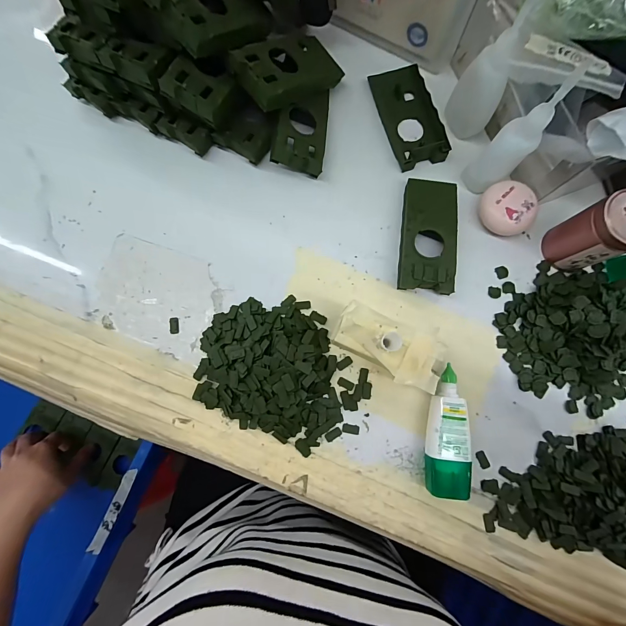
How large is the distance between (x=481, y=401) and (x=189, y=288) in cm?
27.5

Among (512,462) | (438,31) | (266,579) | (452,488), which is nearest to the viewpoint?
(266,579)

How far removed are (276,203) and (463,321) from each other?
202mm

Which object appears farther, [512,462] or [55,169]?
[55,169]

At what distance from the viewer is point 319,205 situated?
0.292 meters

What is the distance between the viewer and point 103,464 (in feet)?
1.485

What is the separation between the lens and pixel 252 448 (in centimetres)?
25.6

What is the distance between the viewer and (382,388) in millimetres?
264

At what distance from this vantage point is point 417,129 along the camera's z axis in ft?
1.004

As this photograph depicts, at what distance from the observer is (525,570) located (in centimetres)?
23.3

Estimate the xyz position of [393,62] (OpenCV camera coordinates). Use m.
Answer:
(0.082, -0.254, 0.317)

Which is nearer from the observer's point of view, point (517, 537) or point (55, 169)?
point (517, 537)

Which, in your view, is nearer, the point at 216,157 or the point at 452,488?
the point at 452,488

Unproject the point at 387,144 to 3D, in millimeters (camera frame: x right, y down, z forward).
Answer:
(72, -163, 301)

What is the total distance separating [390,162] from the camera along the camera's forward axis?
29.8 centimetres

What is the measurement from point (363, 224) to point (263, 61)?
0.151m

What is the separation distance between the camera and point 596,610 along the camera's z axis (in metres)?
0.227

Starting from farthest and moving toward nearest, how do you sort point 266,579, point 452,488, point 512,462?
point 512,462, point 452,488, point 266,579

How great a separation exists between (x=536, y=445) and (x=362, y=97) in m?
0.357

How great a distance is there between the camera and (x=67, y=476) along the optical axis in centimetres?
39.7

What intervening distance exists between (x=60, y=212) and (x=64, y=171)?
41mm

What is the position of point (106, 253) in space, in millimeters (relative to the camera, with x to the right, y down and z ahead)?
(-189, -54, 288)

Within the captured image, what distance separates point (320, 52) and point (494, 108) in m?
0.165
